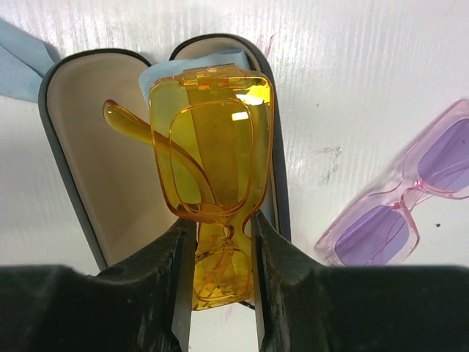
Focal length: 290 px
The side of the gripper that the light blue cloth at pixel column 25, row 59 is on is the left.
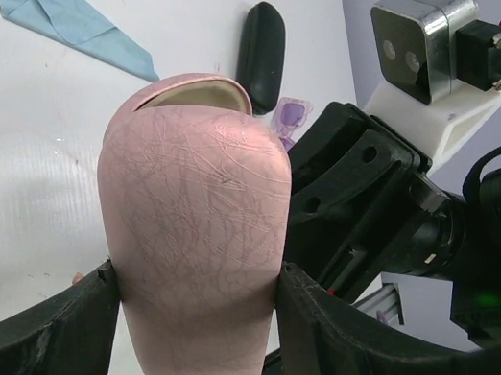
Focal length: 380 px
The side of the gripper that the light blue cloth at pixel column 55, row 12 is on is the left.
